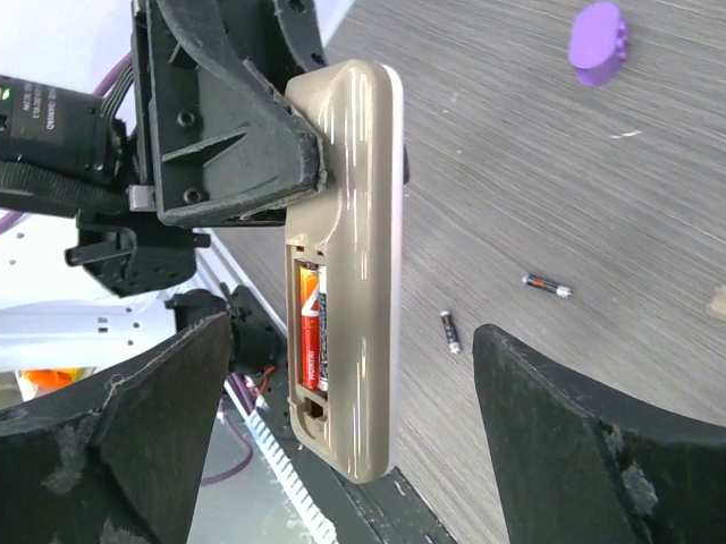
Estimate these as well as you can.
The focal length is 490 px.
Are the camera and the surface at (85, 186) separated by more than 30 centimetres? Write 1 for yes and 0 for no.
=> 0
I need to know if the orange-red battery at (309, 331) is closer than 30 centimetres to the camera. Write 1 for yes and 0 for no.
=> 1
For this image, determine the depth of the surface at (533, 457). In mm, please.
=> The depth is 97 millimetres.
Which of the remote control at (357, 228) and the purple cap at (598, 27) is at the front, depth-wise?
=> The nearer one is the remote control.
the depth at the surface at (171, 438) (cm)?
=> I'd say 10.4 centimetres.
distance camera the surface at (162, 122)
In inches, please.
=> The depth is 7.0 inches.
